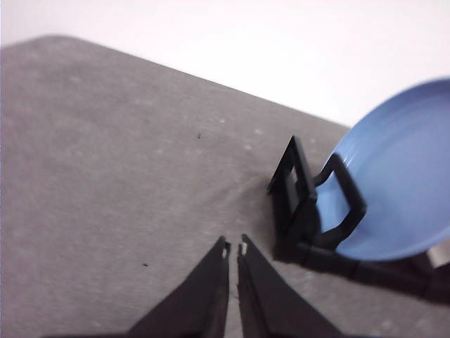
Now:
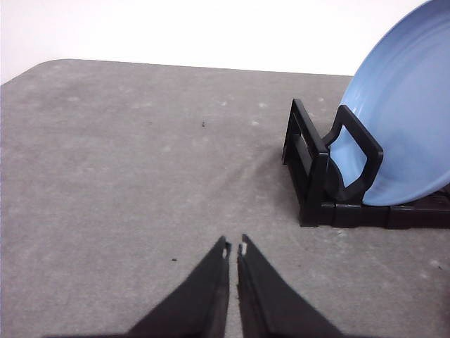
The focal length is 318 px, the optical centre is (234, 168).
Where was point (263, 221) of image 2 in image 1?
hidden
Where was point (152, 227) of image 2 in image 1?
[130, 227]
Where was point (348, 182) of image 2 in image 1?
[326, 228]
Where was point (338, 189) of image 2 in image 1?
[316, 232]
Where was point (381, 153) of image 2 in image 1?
[364, 208]
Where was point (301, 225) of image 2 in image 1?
[274, 258]
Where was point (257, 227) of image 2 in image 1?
hidden
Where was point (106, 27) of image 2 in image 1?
[125, 17]
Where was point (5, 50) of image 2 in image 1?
[17, 11]
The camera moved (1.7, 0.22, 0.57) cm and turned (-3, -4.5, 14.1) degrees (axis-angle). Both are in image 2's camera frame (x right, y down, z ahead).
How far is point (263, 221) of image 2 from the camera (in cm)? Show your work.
In image 1: hidden, so can't triangulate
Depth ≈ 30.3 cm
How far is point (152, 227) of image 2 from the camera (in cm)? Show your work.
In image 1: (130, 227)
Lens distortion: small
Corrected for the turn = (130, 227) rotated by (3, 4.5, -14.1) degrees = (172, 229)
Parallax in x = 172 − 152 = 20 px
Pixels from centre = 172 − 234 = -62 px
Depth = (focal length × move right − pixels from centre × move ahead) / parallax = (318 × 1.7 − (-62) × 0.57) / 20 = (540.6 − (-35.34)) / 20 = 575.94 / 20 = 28.8 cm
